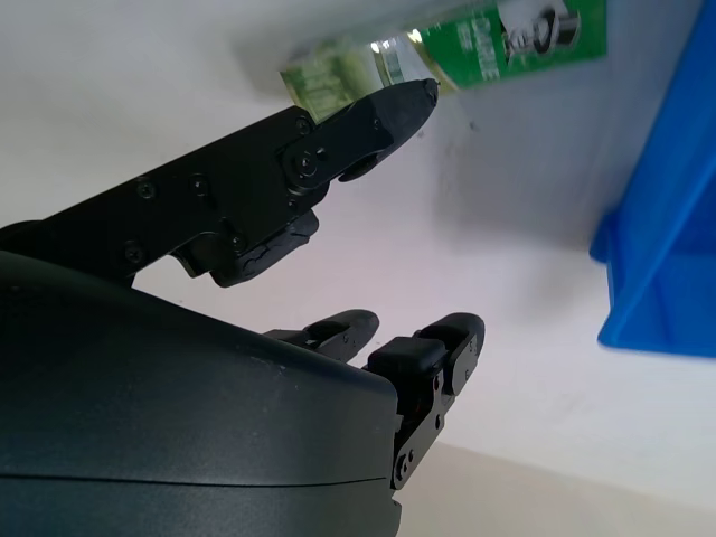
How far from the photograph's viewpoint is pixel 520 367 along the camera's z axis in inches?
16.04

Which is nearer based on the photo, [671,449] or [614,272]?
[614,272]

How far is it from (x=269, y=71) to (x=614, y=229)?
0.710 ft

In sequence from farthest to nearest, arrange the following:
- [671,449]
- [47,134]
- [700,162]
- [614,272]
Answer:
[671,449] > [47,134] > [614,272] > [700,162]

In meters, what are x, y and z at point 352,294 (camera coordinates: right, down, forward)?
(-0.012, 0.022, 0.382)

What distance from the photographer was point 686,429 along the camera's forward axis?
41.4cm

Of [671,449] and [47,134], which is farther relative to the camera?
[671,449]

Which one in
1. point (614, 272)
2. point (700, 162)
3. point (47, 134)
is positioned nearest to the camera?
point (700, 162)

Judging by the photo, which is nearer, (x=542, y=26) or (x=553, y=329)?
(x=542, y=26)

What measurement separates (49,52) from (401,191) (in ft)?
0.762

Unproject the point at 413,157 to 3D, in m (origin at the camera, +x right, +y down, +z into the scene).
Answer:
(0.028, -0.068, 0.265)

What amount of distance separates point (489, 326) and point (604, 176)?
16.4 cm

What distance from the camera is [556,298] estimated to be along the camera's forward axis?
1.072 feet

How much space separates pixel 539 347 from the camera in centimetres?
37.7

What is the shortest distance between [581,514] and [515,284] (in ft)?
1.669

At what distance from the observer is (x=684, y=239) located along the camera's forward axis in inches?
10.20

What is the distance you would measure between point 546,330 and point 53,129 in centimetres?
40.5

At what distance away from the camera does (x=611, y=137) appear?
0.228 m

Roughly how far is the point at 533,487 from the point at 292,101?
62.6 centimetres

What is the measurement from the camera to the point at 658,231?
0.605ft

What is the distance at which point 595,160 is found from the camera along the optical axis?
0.240 meters

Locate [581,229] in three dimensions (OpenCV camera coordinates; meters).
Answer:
(0.135, -0.025, 0.276)

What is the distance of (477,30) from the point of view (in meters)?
0.177
